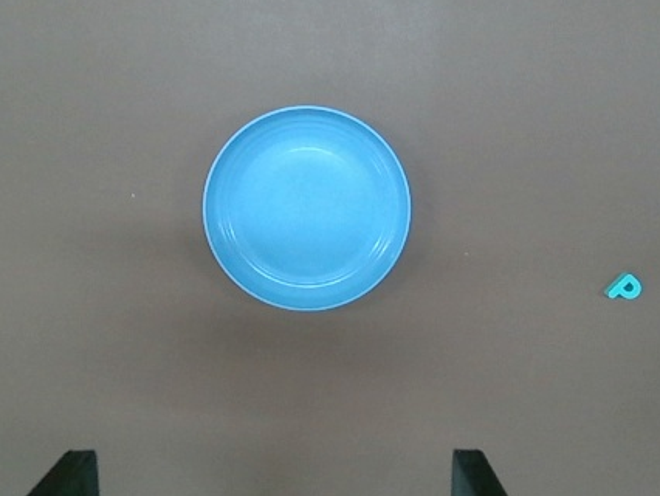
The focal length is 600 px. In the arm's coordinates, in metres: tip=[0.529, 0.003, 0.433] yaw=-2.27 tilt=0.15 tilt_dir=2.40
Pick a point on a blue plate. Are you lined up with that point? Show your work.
Blue plate: at (307, 191)
Where the gripper would land: (306, 195)
Error right in the picture ≈ 0.001 m
Error up in the picture ≈ 0.003 m
Picture right, in the arm's axes = (cos(yaw), sin(yaw)) = (cos(-2.27), sin(-2.27)) = (-0.644, -0.765)
Picture up, in the arm's axes = (-sin(yaw), cos(yaw)) = (0.765, -0.644)
Move = error right × picture right + error up × picture up = 0.001 × (-0.644, -0.765) + 0.003 × (0.765, -0.644) = (0.002, -0.003) m
Goal = tip + move = (0.529, 0.003) + (0.002, -0.003) = (0.531, 0.000) m
Distance to move = √(0.002² + (-0.003)²) = 0.004 m
Lined up (within 0.02 m)? 0.004 < 0.02, so yes
